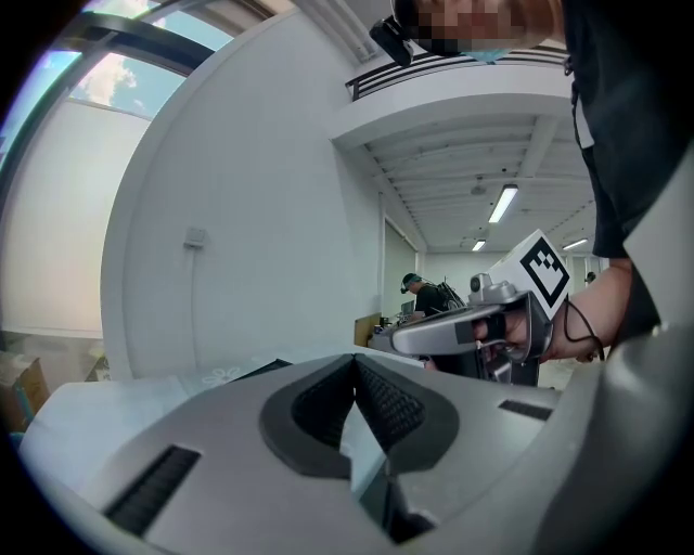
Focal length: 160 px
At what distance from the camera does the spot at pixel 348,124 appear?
1.149 m
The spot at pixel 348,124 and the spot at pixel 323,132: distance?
0.238 m
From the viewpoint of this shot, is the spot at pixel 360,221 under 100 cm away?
no
